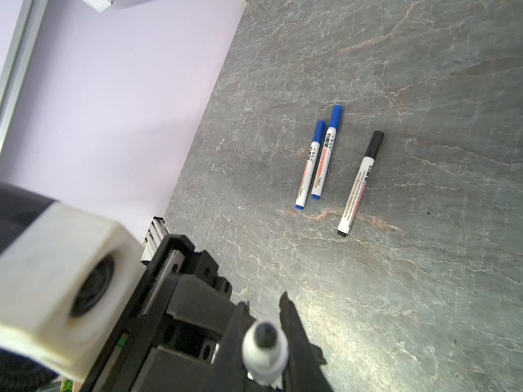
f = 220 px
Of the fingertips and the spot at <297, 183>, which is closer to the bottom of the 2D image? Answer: the fingertips
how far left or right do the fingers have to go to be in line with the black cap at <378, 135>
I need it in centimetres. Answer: 15.3 to the right
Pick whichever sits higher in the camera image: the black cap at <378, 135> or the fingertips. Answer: the black cap at <378, 135>
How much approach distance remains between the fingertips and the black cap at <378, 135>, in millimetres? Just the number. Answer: 223
